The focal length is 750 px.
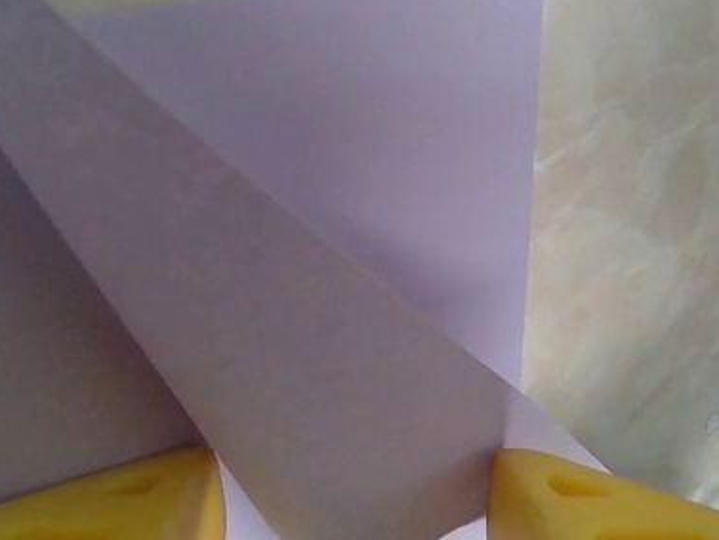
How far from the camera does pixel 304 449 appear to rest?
0.090 metres

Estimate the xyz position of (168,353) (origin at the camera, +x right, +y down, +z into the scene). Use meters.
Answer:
(-0.021, 0.009, 0.081)

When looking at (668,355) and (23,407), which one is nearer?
(23,407)

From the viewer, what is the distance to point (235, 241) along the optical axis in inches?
3.16

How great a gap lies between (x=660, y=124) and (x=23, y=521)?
0.127 m

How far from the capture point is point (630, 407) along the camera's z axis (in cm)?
17.5

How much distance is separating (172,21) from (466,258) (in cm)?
6.1

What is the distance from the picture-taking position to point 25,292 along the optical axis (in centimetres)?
7.2

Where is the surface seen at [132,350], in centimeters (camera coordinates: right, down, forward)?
(-2.5, 0.9, 8.2)

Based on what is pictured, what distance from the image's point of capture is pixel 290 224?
8.3cm

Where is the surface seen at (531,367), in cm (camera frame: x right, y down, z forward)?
(3.1, 1.8, 14.0)

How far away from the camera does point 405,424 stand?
0.091 metres

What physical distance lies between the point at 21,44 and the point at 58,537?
0.153 feet

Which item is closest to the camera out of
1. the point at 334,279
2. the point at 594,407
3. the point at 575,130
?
the point at 334,279

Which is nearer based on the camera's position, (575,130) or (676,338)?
(575,130)

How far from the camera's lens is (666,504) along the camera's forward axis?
3.08 inches

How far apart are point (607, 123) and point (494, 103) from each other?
3.3 centimetres

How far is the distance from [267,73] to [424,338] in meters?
0.036

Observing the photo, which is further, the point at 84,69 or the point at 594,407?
the point at 594,407

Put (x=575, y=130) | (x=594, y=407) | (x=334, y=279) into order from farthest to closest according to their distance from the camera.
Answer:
(x=594, y=407) → (x=575, y=130) → (x=334, y=279)

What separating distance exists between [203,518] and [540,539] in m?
0.039

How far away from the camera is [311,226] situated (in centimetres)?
9.3

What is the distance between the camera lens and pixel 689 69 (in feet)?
0.479
